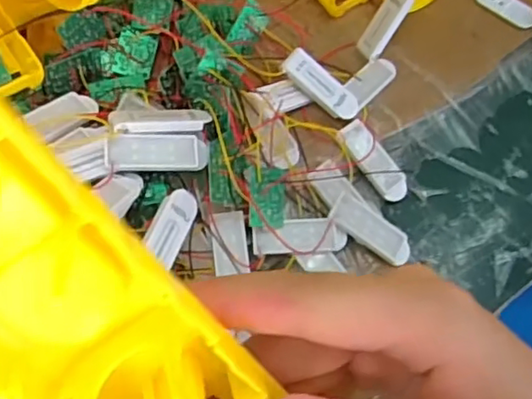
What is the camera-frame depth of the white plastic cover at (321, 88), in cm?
40.0
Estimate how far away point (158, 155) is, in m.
0.338
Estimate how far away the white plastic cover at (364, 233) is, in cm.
37.6
